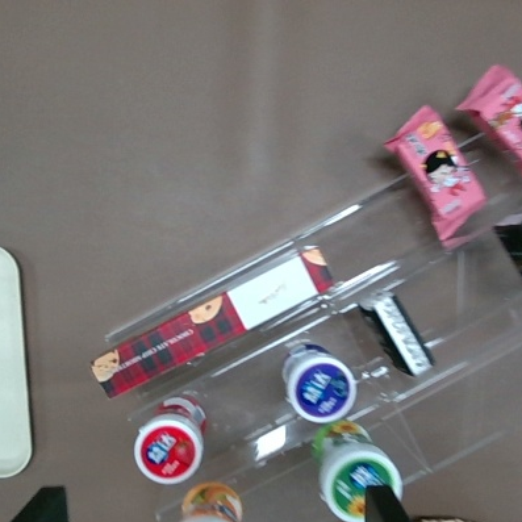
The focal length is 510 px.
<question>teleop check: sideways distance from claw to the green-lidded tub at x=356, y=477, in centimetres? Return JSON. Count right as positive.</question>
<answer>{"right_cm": 8.2}</answer>
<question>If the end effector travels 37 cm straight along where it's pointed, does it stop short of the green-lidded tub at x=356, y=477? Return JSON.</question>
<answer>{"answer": false}</answer>
